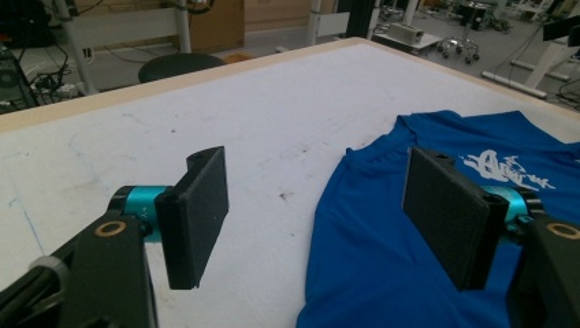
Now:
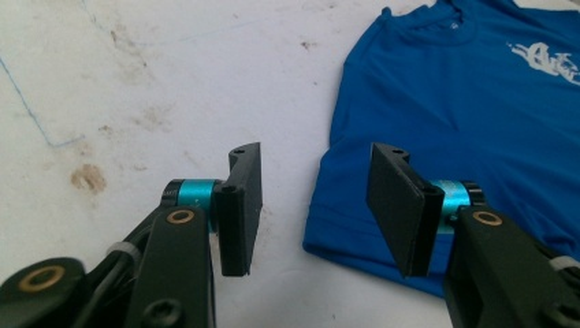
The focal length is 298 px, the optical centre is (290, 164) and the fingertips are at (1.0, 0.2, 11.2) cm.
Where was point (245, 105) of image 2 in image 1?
[234, 269]
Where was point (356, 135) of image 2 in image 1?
[328, 288]
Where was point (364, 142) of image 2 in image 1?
[336, 294]
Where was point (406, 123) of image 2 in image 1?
[372, 265]
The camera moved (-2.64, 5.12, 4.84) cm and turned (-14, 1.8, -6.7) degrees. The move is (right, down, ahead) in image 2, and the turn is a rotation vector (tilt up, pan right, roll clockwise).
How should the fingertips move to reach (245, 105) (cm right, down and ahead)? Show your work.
In image 1: (234, 269)
Lens distortion: small
With the camera's turn undone = (234, 269) rotated by (14, -1.8, 6.7) degrees = (220, 185)
Shift in y = 185 − 105 = 80 px
Pixels from centre = 185 − 164 = 21 px
Depth = (focal length × move down − pixels from centre × move ahead) / shift = (298 × 5.12 − 21 × 4.84) / 80 = (1525.76 − 101.64) / 80 = 1424.12 / 80 = 17.8 cm
Right of the camera = (x − centre x) × depth / focal length = (245 − 290) × 17.8 / 298 = -2.7 cm
Down from the camera = (y − centre y) × depth / focal length = (105 − 164) × 17.8 / 298 = -3.5 cm
Offset = (right, down, depth) − fingertips = (-2.7, -3.5, 17.8) − (1.0, 0.2, 11.2) = (-3.7, -3.7, 6.6) cm
Between the fingers? no
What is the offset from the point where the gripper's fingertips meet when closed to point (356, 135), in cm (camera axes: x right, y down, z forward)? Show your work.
In image 1: (328, 288)
Lens distortion: small
With the camera's turn undone = (328, 288) rotated by (14, -1.8, 6.7) degrees = (307, 212)
Shift in y = 212 − 135 = 77 px
Pixels from centre = 212 − 164 = 48 px
Depth = (focal length × move down − pixels from centre × move ahead) / shift = (298 × 5.12 − 48 × 4.84) / 77 = (1525.76 − 232.32) / 77 = 1293.44 / 77 = 16.8 cm
Right of the camera = (x − centre x) × depth / focal length = (356 − 290) × 16.8 / 298 = 3.7 cm
Down from the camera = (y − centre y) × depth / focal length = (135 − 164) × 16.8 / 298 = -1.6 cm
Offset = (right, down, depth) − fingertips = (3.7, -1.6, 16.8) − (1.0, 0.2, 11.2) = (2.7, -1.8, 5.6) cm
Between the fingers? no
